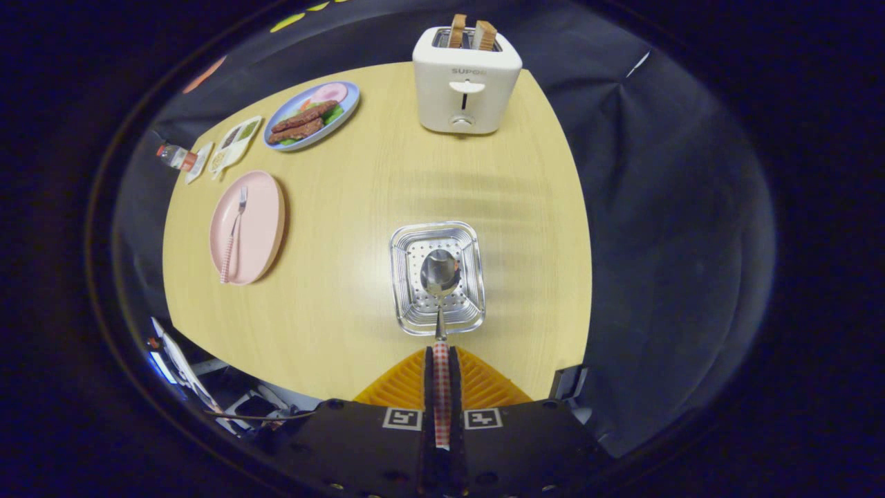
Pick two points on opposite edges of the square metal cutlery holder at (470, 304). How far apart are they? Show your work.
Physical size: about 11.5 cm
Edges: (392, 283), (482, 274)
Apparent size = sqrt((482 - 392)^2 + (283 - 274)^2) = 90 px
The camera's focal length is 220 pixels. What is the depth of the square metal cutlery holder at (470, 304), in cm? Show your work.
Distance from the camera = focal length * physical size / apparent size = 220 * 11.5 / 90 = 28.1 cm
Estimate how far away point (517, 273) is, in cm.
28.9
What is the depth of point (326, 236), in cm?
28.0
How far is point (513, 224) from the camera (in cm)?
29.8
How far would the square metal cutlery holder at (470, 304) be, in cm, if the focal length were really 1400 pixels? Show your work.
Distance from the camera = focal length * physical size / apparent size = 1400 * 11.5 / 90 = 178.9 cm
